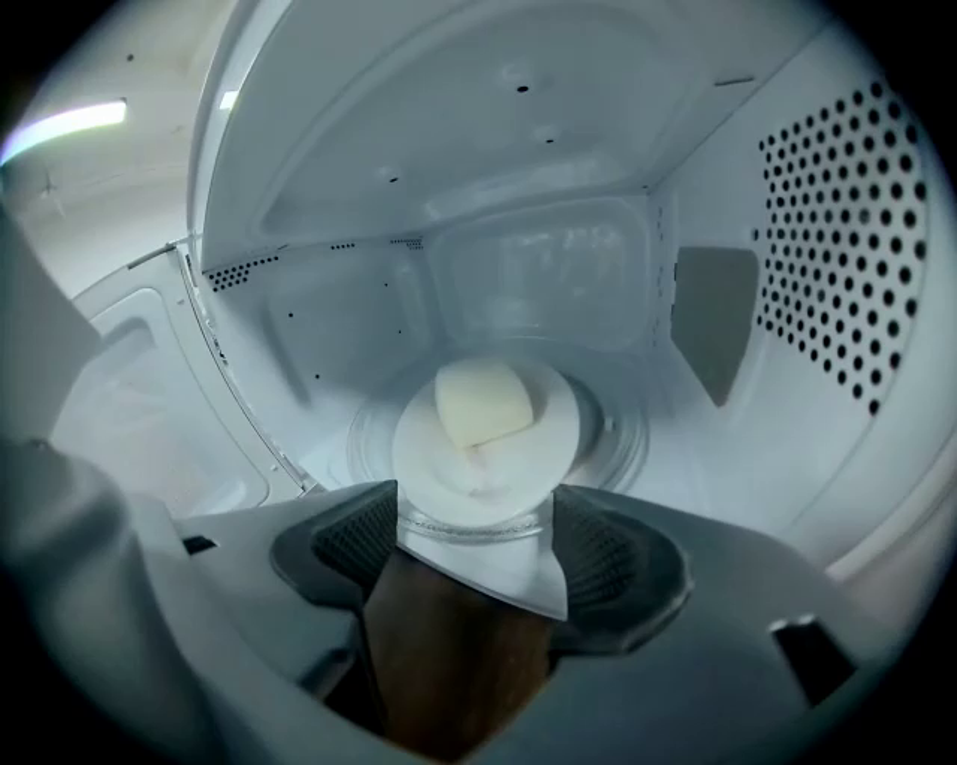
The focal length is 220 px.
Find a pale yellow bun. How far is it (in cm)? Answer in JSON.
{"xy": [483, 399], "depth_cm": 13.8}
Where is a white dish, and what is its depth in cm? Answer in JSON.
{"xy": [486, 471], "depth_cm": 12.5}
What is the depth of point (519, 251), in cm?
24.5
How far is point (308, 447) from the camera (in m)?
0.17
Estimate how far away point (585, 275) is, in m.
0.23
